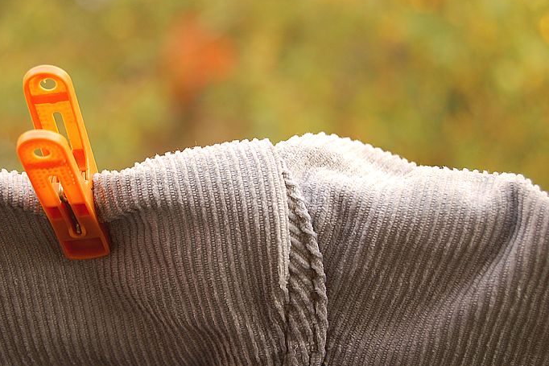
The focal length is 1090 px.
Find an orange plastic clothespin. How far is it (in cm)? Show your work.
Position in the image: (62, 162)
Edge pixels: (39, 66), (83, 257)
Apparent size = √((83 - 39)² + (257 - 66)²) = 196 px
Actual size ≈ 6.7 cm
Distance from the camera = focal length · actual size / apparent size = 1090 · 6.7 / 196 = 37.3 cm
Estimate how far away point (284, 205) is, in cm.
37.3
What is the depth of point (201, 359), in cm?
40.0
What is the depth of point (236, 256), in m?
0.376
